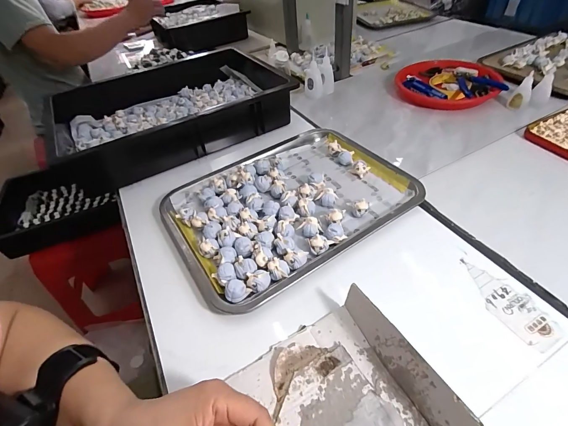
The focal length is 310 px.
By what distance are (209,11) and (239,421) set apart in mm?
1750

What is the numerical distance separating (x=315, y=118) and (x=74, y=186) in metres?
0.87

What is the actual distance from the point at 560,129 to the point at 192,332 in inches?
25.60

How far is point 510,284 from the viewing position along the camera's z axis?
344mm

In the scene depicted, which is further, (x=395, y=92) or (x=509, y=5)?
(x=509, y=5)

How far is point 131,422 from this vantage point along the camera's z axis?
0.699ft

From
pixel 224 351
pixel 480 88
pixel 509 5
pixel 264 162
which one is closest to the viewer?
pixel 224 351

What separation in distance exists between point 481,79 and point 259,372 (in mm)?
686

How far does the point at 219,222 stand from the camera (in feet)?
1.39

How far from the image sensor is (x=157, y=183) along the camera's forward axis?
542 millimetres

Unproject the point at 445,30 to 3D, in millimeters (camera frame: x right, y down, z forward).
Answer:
(517, -584, 982)

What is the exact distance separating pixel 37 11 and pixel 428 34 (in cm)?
126.1

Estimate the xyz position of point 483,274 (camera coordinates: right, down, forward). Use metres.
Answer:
(0.232, 0.071, 0.357)

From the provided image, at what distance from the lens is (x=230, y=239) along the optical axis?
393 mm

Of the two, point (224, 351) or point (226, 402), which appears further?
point (224, 351)

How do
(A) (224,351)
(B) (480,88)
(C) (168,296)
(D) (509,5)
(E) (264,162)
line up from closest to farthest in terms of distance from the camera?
(A) (224,351), (C) (168,296), (E) (264,162), (B) (480,88), (D) (509,5)

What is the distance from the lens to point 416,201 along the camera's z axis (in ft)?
1.38

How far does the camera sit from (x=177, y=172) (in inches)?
22.01

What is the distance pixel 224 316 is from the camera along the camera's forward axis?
0.35 m

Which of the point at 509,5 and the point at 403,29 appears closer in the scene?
the point at 403,29

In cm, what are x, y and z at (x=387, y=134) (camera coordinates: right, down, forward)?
(19.3, -14.6, 57.1)

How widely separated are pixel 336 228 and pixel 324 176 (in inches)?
4.84

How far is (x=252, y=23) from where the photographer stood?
128.3 centimetres
